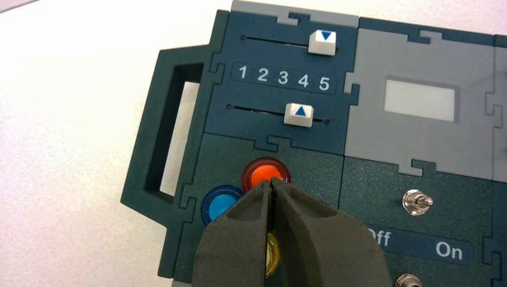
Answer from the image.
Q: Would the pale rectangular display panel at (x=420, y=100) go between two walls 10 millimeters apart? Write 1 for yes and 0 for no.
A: 0
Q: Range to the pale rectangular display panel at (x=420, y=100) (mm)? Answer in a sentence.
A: From the lens, the pale rectangular display panel at (x=420, y=100) is about 185 millimeters away.
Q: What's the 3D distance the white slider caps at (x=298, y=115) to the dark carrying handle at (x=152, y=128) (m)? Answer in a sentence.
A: The white slider caps at (x=298, y=115) and the dark carrying handle at (x=152, y=128) are 0.104 meters apart.
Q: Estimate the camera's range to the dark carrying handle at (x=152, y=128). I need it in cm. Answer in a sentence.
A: The dark carrying handle at (x=152, y=128) lies at roughly 18.8 centimeters from the camera.
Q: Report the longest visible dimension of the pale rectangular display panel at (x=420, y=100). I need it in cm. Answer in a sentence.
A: In real life, the pale rectangular display panel at (x=420, y=100) is about 5.0 centimeters long.
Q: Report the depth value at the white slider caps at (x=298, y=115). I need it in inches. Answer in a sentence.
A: The white slider caps at (x=298, y=115) appears at a camera distance of 6.7 inches.
